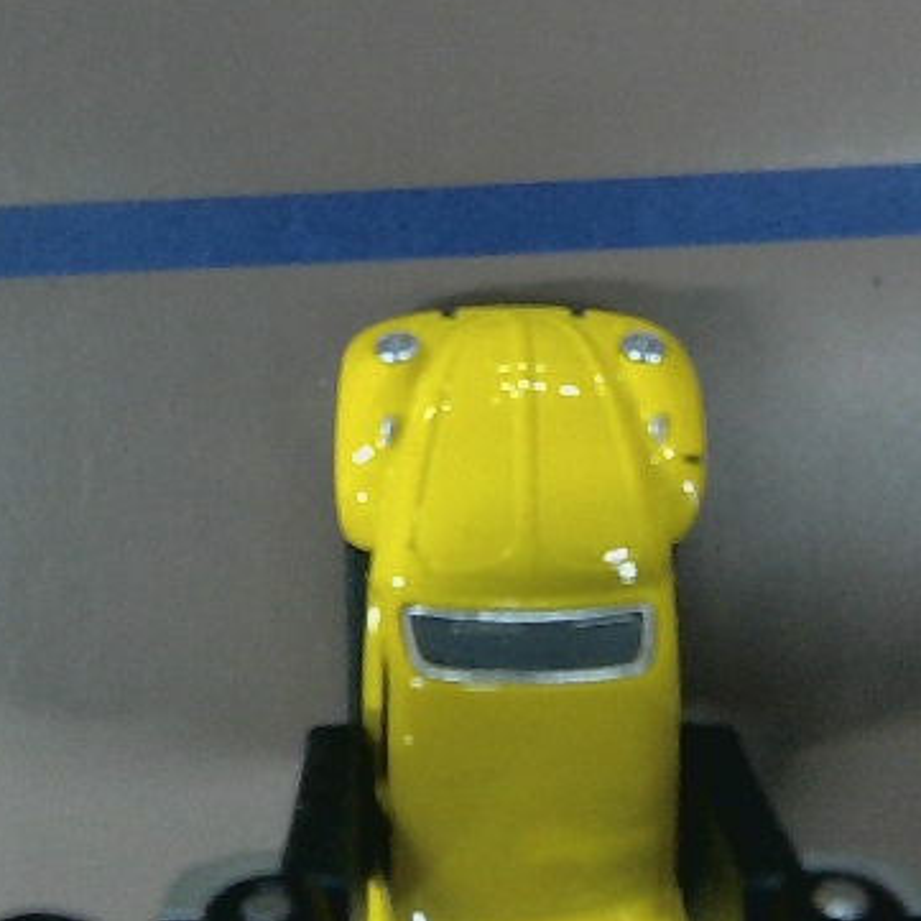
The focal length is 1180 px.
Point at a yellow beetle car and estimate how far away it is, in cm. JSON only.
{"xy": [511, 585], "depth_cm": 14.3}
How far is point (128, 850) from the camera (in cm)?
17.8
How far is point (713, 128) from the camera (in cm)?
16.7
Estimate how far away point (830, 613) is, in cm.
17.4
